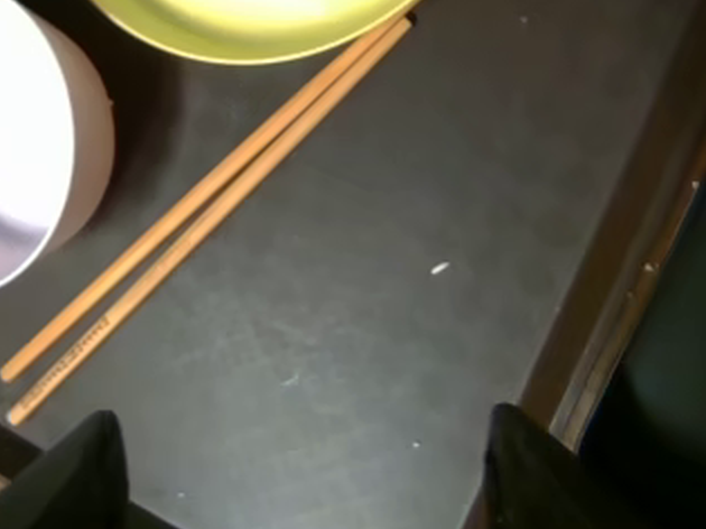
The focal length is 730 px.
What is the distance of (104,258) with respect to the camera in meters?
0.296

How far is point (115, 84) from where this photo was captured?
28.2 centimetres

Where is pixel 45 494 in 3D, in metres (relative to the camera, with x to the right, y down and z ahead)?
(-0.030, 0.022, 0.070)

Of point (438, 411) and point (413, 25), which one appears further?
point (438, 411)

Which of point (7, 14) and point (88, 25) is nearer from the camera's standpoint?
point (7, 14)

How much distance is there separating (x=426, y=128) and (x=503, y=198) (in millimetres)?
36

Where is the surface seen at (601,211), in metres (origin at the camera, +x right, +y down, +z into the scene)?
(0.081, -0.018, 0.247)

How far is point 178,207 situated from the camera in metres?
0.282

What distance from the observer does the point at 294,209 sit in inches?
10.74

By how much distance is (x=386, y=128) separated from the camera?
10.21 inches

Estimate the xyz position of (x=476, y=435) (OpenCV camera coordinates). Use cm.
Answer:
(4.3, 6.1, 27.0)

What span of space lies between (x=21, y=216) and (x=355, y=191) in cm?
14.4

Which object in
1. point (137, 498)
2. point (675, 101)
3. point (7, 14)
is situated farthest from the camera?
point (137, 498)

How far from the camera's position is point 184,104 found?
0.276 meters

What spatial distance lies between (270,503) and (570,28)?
0.210m

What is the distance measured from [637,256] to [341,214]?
10.1 centimetres

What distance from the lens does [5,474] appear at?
32.0 cm

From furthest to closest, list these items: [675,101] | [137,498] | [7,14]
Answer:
[137,498] > [7,14] > [675,101]

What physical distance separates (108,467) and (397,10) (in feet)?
0.619

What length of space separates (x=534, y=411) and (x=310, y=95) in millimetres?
137

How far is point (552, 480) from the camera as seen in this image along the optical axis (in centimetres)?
7.6

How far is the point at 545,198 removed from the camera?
0.251 m

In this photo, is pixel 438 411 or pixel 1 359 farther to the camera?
pixel 1 359
